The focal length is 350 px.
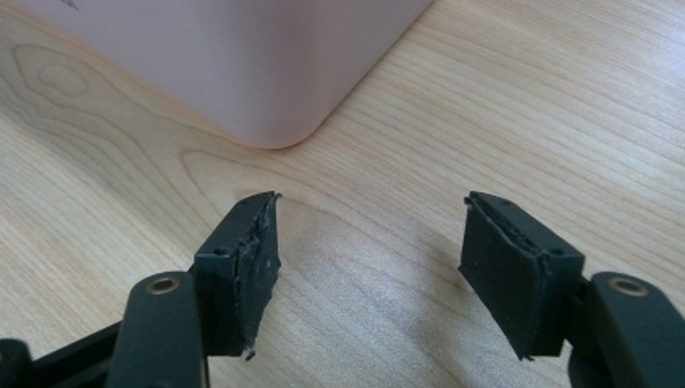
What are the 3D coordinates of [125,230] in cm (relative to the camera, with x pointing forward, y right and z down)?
(11.6, -7.2, 1.2)

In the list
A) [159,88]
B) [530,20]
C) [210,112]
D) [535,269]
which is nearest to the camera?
[535,269]

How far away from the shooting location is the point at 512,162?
13.4 centimetres

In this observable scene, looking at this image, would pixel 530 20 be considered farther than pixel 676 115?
Yes

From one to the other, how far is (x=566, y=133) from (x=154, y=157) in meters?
0.161

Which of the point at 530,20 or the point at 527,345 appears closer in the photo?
the point at 527,345

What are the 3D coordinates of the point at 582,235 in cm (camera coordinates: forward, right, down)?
(12.1, 8.3, 1.4)

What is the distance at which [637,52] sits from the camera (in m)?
0.166

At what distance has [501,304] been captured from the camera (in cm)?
7.8

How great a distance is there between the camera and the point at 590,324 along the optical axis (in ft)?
0.203

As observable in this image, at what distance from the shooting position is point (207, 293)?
0.217 feet

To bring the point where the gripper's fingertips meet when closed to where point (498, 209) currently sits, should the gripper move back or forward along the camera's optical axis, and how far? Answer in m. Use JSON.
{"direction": "back", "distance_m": 0.029}

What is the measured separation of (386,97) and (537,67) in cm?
7.3

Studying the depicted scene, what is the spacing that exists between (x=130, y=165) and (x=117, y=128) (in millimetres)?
19

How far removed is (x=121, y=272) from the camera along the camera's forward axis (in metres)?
0.109

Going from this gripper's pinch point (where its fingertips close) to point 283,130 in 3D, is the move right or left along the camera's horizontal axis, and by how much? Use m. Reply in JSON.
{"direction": "left", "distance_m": 0.029}

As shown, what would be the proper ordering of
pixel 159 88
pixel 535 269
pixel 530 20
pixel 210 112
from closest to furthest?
pixel 535 269 < pixel 210 112 < pixel 159 88 < pixel 530 20

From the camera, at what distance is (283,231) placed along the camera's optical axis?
11.7 cm

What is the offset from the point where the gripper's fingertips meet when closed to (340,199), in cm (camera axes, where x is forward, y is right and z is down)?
(1.2, -0.9, -0.4)

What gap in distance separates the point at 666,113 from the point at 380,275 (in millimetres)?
143

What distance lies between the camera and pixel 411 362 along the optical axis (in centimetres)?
10.0

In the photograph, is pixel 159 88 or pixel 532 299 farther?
pixel 159 88

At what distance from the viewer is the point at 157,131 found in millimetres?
135

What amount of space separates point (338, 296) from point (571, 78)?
14.1 cm

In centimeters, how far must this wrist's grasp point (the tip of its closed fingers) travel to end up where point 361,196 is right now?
1.4

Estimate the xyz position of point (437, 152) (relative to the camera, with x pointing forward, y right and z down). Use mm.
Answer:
(135, 36, -16)
